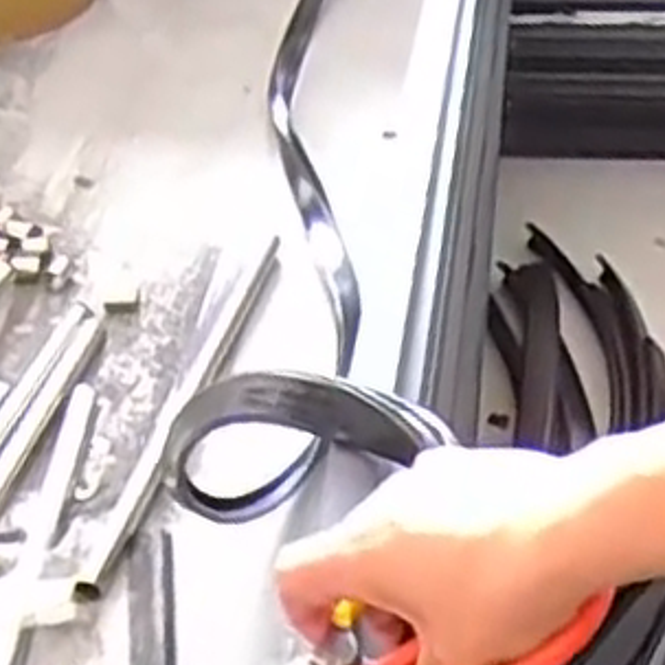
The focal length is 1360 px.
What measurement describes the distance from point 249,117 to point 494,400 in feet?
1.768

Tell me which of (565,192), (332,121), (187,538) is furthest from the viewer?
(332,121)

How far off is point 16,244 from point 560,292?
0.524 metres

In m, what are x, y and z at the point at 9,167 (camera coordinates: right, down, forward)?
(-0.348, -0.178, 1.465)

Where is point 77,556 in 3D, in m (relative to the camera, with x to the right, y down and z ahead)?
(-0.187, 0.164, 1.022)

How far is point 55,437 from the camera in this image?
111.6 centimetres

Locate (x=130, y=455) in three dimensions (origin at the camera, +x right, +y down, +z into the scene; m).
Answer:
(-0.164, 0.099, 1.124)

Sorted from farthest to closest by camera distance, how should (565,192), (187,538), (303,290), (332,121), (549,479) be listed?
1. (332,121)
2. (565,192)
3. (303,290)
4. (187,538)
5. (549,479)

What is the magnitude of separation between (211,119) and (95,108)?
0.136 metres

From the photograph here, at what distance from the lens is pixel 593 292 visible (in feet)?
4.064

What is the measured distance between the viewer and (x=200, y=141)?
1.515m

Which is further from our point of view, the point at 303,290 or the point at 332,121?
the point at 332,121

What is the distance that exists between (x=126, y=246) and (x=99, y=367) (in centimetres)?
17.2

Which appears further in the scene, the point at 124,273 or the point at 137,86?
the point at 137,86

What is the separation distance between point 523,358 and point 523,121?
0.326 metres

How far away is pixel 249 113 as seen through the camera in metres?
1.542

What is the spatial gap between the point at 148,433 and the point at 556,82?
56.6cm

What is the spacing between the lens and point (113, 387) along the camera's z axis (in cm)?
119.2

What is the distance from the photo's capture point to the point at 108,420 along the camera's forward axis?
1.158 metres

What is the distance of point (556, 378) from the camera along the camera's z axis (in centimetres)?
116.0

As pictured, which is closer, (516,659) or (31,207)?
(516,659)

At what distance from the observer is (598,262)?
1273 mm

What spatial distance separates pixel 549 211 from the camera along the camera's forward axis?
1352 millimetres
